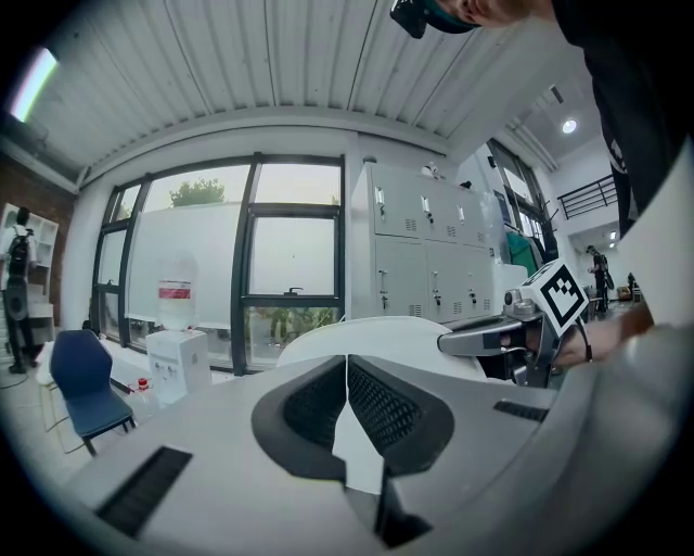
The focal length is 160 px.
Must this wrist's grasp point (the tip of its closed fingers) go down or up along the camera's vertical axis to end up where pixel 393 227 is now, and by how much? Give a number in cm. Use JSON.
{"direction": "up", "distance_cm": 30.0}

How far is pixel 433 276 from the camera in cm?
83.6

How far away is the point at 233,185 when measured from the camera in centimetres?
144.6

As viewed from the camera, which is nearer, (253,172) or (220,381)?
(220,381)

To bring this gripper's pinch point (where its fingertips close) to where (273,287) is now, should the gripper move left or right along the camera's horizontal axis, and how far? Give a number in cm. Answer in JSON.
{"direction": "left", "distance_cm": 65.5}

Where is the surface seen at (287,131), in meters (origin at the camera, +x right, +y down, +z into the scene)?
(-0.561, -1.395, 1.256)

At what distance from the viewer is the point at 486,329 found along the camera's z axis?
0.501ft

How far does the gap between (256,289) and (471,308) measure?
5.505ft

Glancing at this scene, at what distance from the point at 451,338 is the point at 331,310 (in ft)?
4.533

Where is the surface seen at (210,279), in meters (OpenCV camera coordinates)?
(-1.282, 0.050, 1.309)

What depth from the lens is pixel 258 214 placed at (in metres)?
1.416

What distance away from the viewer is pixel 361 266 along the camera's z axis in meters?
0.921

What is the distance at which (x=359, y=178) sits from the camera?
999 millimetres

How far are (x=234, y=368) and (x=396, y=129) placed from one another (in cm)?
283.5

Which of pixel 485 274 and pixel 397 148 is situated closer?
pixel 485 274

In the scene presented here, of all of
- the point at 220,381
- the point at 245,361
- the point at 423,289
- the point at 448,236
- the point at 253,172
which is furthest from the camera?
the point at 253,172

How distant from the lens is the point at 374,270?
0.781 m

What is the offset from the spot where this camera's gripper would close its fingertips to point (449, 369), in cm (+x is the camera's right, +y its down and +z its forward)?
(12.7, 7.0, 6.4)

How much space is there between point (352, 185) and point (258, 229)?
97.3 centimetres

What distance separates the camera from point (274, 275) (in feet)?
4.661

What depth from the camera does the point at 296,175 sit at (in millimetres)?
1581

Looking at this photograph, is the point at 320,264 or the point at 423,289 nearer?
the point at 423,289

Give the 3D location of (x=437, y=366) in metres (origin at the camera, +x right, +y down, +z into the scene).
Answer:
(0.120, 0.120, 0.181)

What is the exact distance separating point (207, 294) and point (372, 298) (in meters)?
1.539

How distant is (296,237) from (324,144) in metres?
1.051

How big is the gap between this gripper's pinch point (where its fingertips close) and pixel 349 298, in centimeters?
129.6

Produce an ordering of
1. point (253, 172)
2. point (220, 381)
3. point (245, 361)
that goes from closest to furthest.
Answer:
point (220, 381) → point (245, 361) → point (253, 172)
